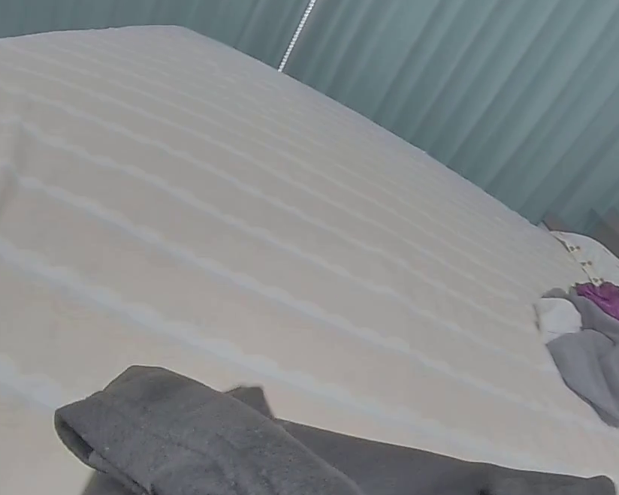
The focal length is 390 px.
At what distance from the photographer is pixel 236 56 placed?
1.100 metres

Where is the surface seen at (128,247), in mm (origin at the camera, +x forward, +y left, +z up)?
(280, 136, 3)

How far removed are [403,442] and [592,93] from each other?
173.8 cm

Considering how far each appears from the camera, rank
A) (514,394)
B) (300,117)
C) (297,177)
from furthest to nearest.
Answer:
(300,117)
(297,177)
(514,394)

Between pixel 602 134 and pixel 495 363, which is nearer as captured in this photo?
pixel 495 363

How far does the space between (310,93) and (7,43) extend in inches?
30.94

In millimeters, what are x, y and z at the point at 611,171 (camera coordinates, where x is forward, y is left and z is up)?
(1490, -1346, 396)

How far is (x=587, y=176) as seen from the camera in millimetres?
1518

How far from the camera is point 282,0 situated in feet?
4.515

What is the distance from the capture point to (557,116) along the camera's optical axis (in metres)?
1.422

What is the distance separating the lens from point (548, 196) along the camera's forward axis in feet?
5.224

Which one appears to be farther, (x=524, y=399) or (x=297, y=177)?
(x=297, y=177)

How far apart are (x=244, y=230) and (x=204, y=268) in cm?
7.8

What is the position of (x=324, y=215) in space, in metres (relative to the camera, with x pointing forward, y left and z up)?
(0.478, -0.017, 0.040)

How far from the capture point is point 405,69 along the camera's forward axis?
1440 millimetres

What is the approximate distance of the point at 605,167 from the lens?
1.485 meters

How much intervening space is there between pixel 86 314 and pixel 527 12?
168.9 centimetres

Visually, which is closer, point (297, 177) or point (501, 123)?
point (297, 177)

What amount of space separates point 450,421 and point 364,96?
56.34 inches

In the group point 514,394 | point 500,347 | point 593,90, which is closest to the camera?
point 514,394

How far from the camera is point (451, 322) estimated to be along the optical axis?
0.418 m

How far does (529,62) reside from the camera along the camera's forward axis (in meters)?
1.344

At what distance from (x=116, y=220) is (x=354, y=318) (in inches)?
8.50
